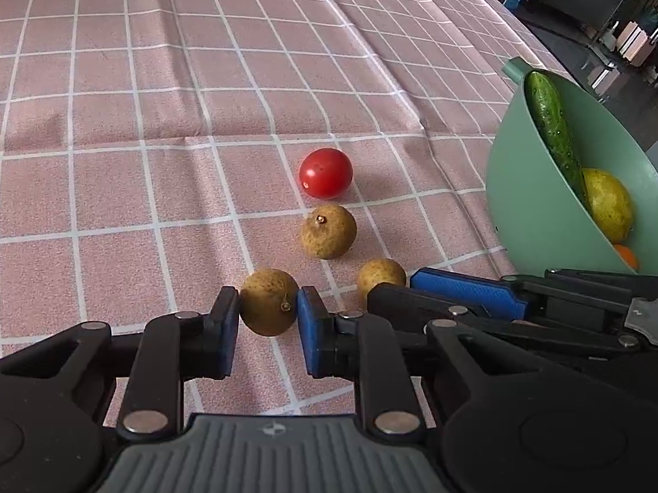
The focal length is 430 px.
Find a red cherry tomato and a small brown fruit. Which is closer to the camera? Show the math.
Red cherry tomato: pixel (326, 173), depth: about 22.4 cm
Small brown fruit: pixel (269, 292), depth: about 14.8 cm
Comparison: 14.8 < 22.4
Answer: small brown fruit
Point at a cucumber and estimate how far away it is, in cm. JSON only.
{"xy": [543, 100], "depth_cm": 24.3}
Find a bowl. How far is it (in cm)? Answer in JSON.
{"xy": [546, 230], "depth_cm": 20.2}
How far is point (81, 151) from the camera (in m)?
0.21
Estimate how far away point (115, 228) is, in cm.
19.0
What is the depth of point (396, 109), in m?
0.31
